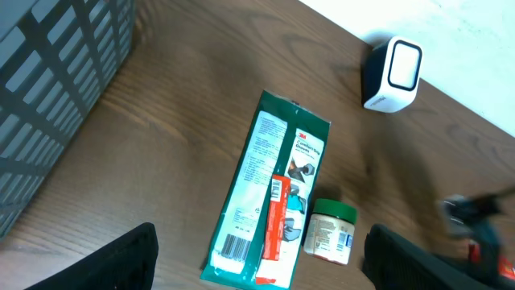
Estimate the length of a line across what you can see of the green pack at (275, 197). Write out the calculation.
True span ~ 12.9 cm
Edge pixels: (231, 184), (307, 208)
Apparent span = sqrt((307 - 231)**2 + (208 - 184)**2) = 80 px
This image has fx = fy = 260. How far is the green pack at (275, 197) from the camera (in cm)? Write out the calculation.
Distance = focal length * true span / apparent span = 260 * 12.9 / 80 = 41.9 cm
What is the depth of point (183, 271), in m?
0.350
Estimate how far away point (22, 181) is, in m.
0.241
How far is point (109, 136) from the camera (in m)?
0.349
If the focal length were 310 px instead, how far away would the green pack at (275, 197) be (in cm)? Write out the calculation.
Distance = focal length * true span / apparent span = 310 * 12.9 / 80 = 50.0 cm
